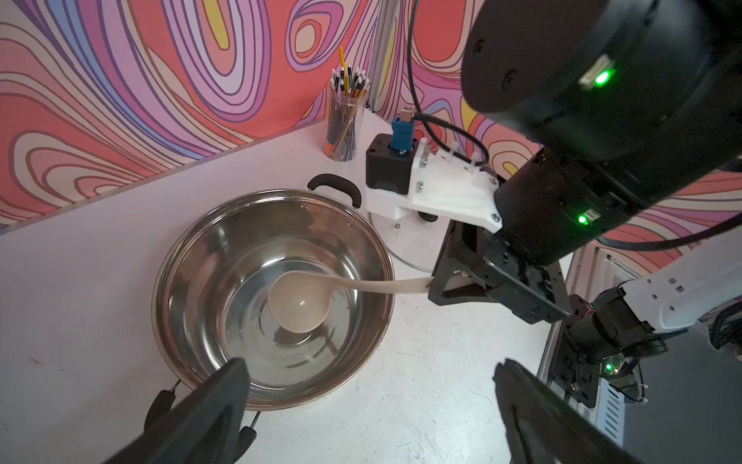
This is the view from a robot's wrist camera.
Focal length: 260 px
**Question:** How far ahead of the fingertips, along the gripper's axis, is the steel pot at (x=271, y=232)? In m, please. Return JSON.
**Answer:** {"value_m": 0.293}

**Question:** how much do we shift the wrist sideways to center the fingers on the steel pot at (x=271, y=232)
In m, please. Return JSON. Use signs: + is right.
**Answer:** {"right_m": -0.155}

